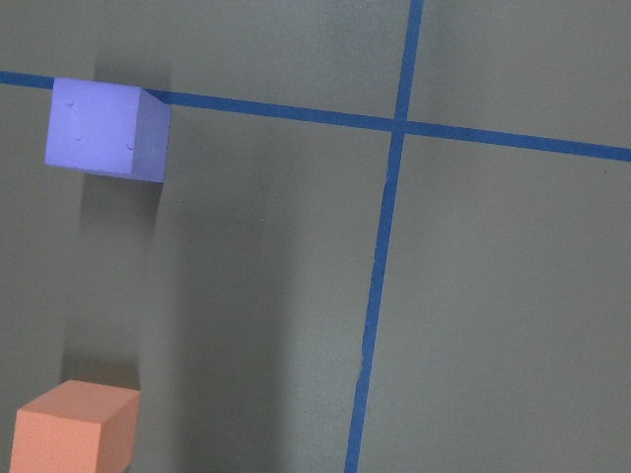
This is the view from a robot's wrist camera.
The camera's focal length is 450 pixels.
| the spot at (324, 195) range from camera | 0.364 metres |
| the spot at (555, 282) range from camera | 0.360 metres |
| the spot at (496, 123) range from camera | 0.358 metres |
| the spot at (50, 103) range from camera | 0.370 metres |
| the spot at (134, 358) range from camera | 0.371 metres |
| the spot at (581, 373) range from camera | 0.361 metres |
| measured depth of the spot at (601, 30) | 0.354 metres |
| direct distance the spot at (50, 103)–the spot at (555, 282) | 0.431 metres |
